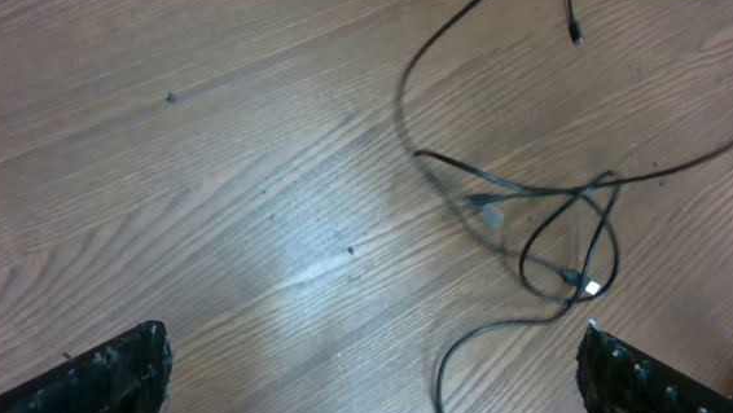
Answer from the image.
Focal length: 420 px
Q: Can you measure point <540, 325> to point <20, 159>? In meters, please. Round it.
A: Roughly 0.52m
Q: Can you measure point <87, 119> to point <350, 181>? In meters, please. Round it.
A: Roughly 0.25m
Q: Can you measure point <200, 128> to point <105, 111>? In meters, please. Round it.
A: Roughly 0.08m
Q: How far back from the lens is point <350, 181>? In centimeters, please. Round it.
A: Roughly 43cm
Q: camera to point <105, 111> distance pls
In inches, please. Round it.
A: Roughly 16in
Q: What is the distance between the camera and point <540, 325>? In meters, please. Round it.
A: Roughly 0.44m
